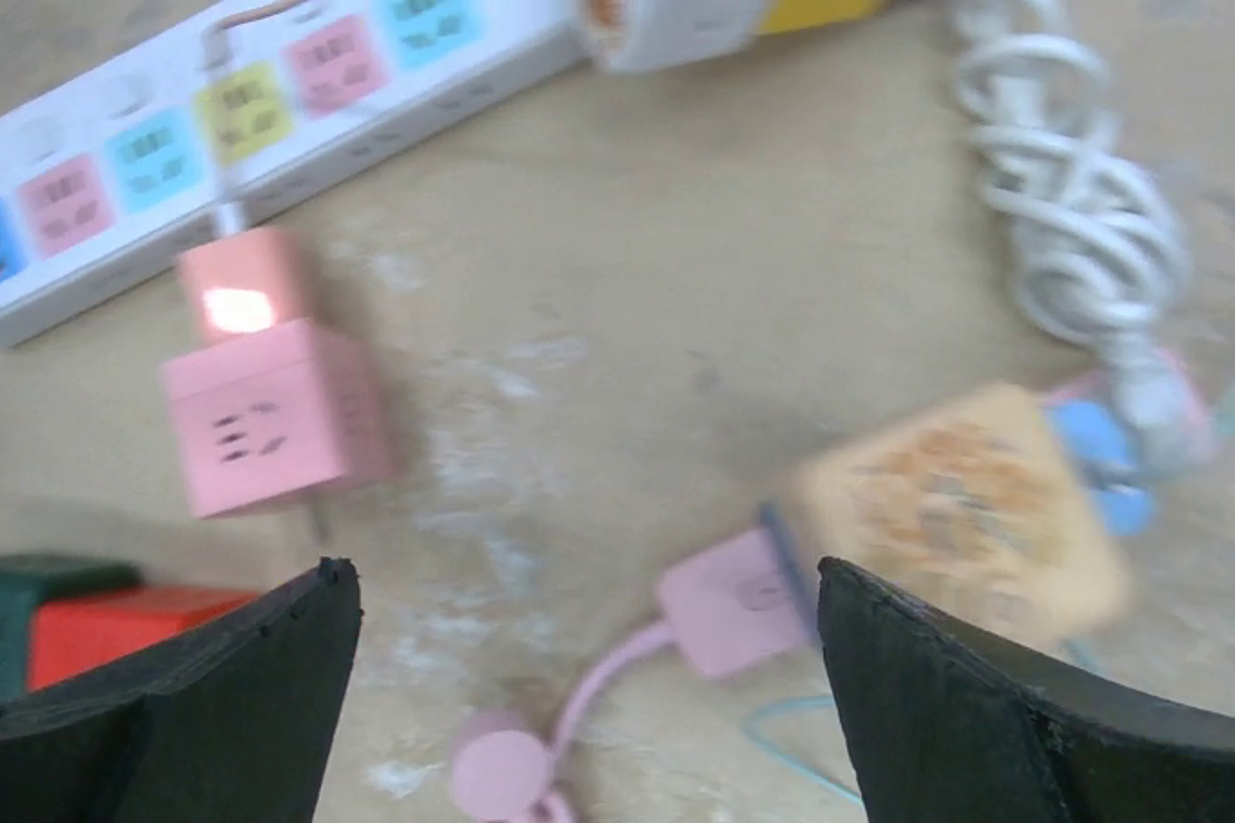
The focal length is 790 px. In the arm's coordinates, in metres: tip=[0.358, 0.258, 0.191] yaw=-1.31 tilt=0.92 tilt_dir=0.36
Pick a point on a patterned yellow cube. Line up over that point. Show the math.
Patterned yellow cube: pixel (962, 508)
Where the gripper would land: (649, 552)
Offset right in the picture ≈ 0.076 m
Offset up in the picture ≈ 0.015 m
Picture right, in the arm's axes = (cos(yaw), sin(yaw)) = (cos(-1.31), sin(-1.31)) = (0.258, -0.966)
Picture up, in the arm's axes = (-sin(yaw), cos(yaw)) = (0.966, 0.258)
Move = offset right · picture right + offset up · picture up = 0.076 · (0.258, -0.966) + 0.015 · (0.966, 0.258) = (0.034, -0.070) m
New position = tip + move = (0.358, 0.258) + (0.034, -0.070) = (0.392, 0.188) m
Distance to move = √(0.034² + (-0.070)²) = 0.078 m
Lined up before moving (within 0.02 m)? 0.078 ≥ 0.02, so no
